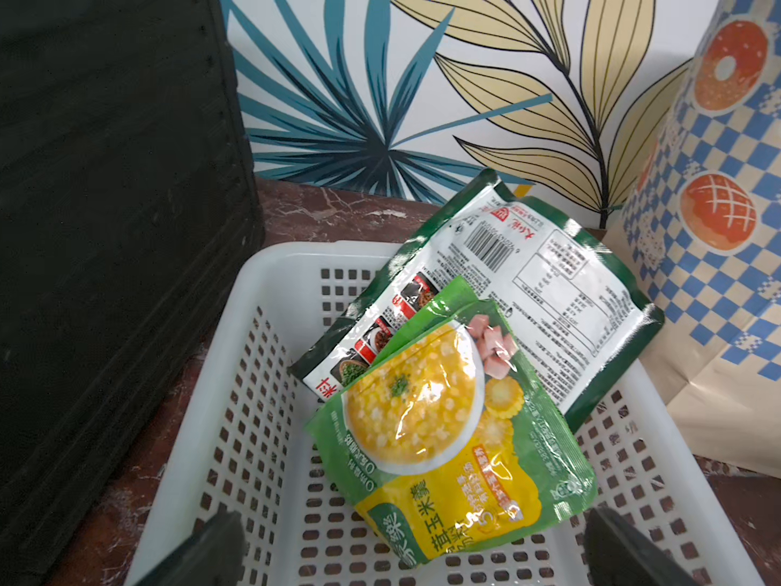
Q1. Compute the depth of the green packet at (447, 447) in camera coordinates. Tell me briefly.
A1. About 8.6 inches from the camera.

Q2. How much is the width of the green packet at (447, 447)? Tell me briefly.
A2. I'd say 5.6 inches.

